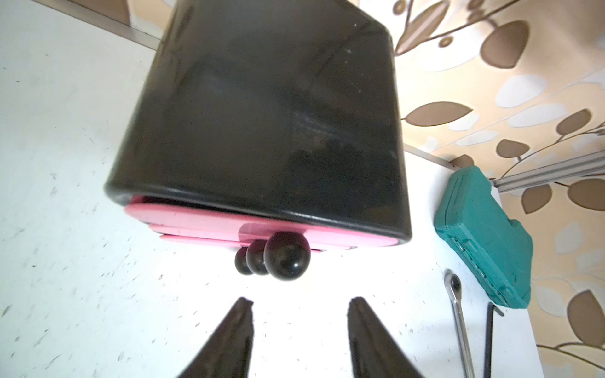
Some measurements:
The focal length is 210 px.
1. Give me the depth of the spot at pixel (51, 97).
~22.9 cm
2. Estimate the distance from the camera to the top drawer located at (286, 260).
~12.2 cm
3. Tell me the distance between the spot at pixel (526, 97) and the top drawer located at (286, 260).
~50.5 cm
